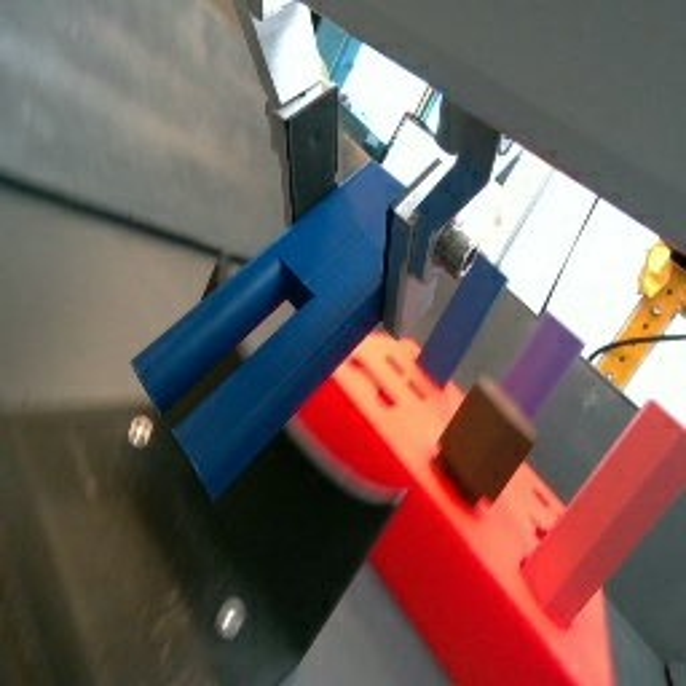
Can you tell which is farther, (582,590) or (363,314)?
(582,590)

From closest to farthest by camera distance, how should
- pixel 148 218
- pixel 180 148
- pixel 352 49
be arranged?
1. pixel 148 218
2. pixel 180 148
3. pixel 352 49

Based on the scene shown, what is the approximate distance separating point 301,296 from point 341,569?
0.08 m

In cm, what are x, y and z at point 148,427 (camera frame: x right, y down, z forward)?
(-8.5, 2.9, 19.1)

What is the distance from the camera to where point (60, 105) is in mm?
304

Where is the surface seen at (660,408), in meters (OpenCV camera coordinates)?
(0.163, 0.025, 0.208)

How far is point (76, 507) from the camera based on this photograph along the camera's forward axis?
0.498ft

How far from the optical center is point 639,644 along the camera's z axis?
1.394 feet

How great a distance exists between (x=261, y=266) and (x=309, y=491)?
7.2 cm

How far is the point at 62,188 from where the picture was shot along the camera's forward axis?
0.983 ft

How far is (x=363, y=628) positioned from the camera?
0.21 metres

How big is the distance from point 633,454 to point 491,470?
0.229 feet

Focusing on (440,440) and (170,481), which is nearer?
(170,481)

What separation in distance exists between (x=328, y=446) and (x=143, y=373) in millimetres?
160

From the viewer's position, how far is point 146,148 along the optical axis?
1.189 feet

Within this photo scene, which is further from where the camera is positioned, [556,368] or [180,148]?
[180,148]

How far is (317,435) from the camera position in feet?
0.88

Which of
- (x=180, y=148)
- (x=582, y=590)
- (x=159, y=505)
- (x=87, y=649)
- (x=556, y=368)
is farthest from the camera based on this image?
(x=180, y=148)

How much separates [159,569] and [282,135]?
125 millimetres

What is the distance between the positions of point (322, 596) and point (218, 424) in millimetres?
83

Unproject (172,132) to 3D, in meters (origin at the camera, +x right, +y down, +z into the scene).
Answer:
(-0.152, -0.148, 0.390)

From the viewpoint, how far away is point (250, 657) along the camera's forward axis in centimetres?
15.5

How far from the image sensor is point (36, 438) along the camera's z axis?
0.528 feet
